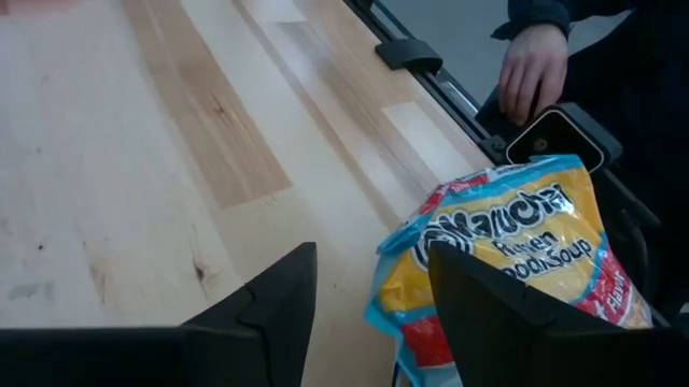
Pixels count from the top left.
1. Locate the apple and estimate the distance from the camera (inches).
no apple in this image
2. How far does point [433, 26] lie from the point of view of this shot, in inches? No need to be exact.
88 inches
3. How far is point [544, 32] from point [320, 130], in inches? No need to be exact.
22 inches
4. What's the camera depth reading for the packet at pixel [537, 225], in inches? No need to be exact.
6 inches
